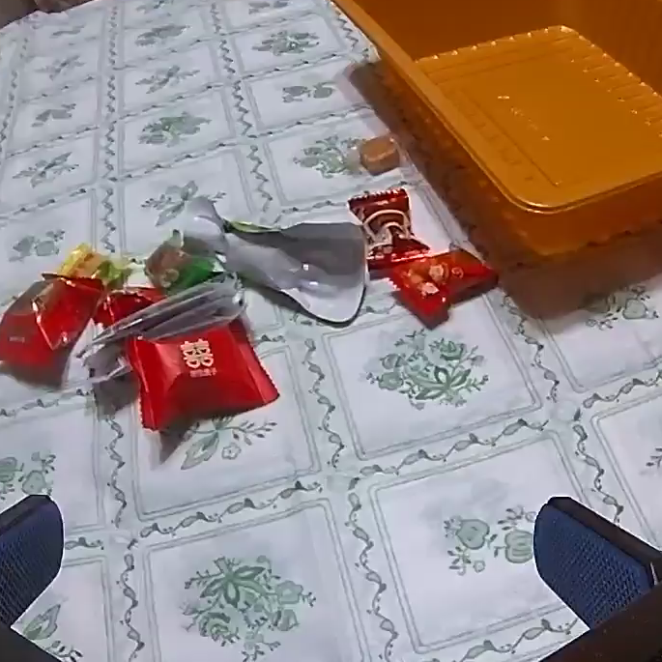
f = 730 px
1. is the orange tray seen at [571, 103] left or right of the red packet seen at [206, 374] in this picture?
Right
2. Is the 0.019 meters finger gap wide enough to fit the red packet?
No
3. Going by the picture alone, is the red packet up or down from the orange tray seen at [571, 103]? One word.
Down
